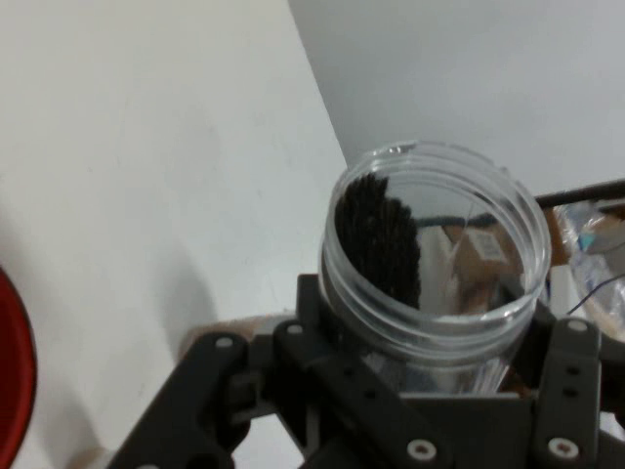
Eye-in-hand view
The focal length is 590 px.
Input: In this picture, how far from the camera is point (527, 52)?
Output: 995 mm.
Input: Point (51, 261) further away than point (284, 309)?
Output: Nope.
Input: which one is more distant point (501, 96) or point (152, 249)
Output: Point (501, 96).
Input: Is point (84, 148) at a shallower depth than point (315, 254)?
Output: Yep.
